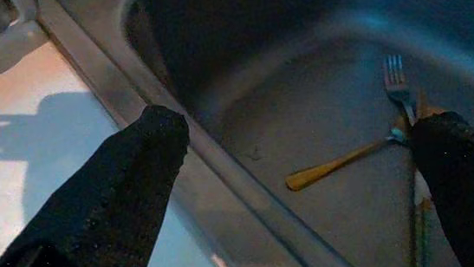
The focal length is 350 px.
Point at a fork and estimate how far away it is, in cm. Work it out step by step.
Pixel: (395, 80)
Endpoints: (387, 93), (408, 89)
Size in pixels = √((408 - 387)² + (93 - 89)²) = 21 px
True size ≈ 2.6 cm
Depth = focal length × true size / size in pixels = 350 × 2.6 / 21 = 43.3 cm
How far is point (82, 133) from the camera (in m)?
0.177
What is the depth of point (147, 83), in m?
0.200
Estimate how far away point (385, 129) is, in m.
0.380
